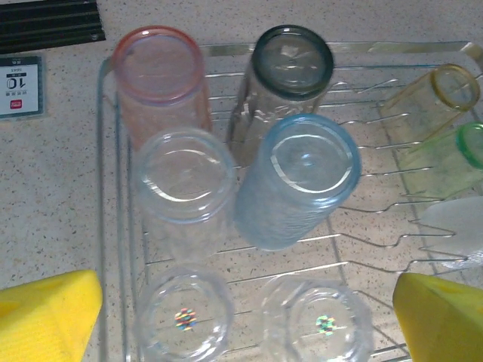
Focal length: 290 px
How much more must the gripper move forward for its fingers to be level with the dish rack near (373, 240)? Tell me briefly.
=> Estimated 21.1 cm.
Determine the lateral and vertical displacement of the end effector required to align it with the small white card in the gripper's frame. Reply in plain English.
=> 27.0 cm left and 3.1 cm up to line up with the small white card.
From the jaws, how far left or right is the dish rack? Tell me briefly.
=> Roughly 15.1 cm right.
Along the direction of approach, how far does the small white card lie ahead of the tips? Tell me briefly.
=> Around 29.5 cm forward.
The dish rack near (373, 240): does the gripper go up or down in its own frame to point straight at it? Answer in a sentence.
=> For pointing at the dish rack near (373, 240), the required vertical shift in the end effector's frame is down.
